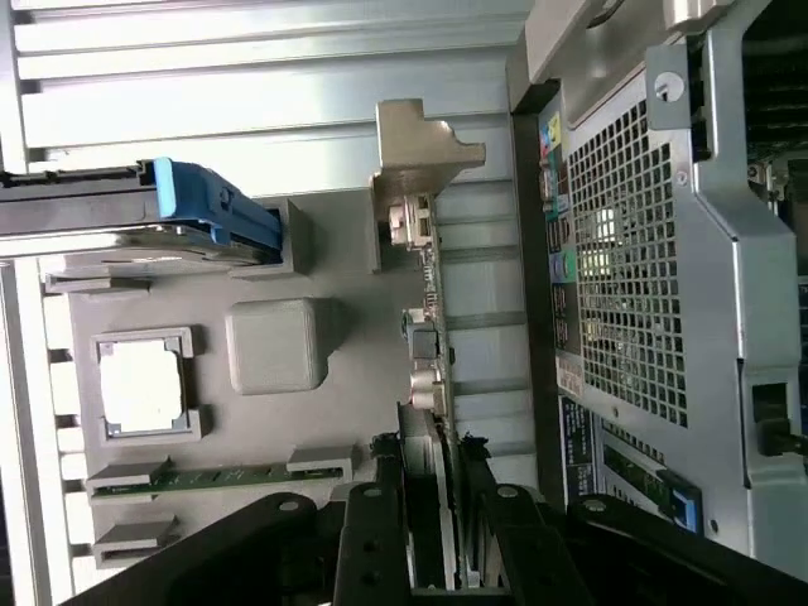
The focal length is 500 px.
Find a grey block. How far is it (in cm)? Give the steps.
Pixel: (323, 457)
Endpoints: (288, 463), (357, 463)
Span in pixels = 357 − 288 = 69 px
Real span ≈ 3.8 cm
Depth = focal length × real span / span in pixels = 500 × 3.8 / 69 = 27.5 cm
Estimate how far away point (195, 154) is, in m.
0.289
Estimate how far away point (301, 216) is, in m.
0.267
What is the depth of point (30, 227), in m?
0.135
